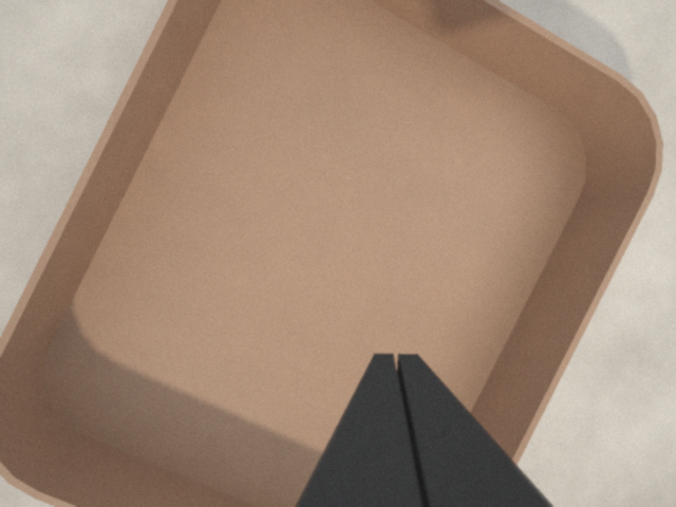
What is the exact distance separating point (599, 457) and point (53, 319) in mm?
309

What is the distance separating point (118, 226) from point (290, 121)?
0.10m

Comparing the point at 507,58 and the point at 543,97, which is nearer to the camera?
the point at 507,58

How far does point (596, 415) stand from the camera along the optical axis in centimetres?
29.4

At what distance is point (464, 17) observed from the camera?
9.17 inches

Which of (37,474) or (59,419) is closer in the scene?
(37,474)

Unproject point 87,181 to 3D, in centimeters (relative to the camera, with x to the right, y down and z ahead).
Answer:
(-10.0, -2.9, 20.0)

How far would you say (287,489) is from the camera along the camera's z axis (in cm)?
27.2

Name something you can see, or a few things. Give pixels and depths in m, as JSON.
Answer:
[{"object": "bin", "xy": [316, 243], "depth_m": 0.265}]

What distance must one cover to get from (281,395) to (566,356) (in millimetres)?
143

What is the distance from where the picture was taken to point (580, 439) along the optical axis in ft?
0.96

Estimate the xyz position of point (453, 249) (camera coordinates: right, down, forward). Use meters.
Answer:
(0.063, -0.002, 0.274)

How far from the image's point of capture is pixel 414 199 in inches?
10.61

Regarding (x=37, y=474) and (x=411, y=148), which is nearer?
(x=37, y=474)

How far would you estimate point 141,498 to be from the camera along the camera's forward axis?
23.2 centimetres

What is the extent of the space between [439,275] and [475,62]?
4.55 inches

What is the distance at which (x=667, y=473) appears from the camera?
0.30 meters

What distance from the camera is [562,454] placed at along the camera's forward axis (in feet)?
0.96
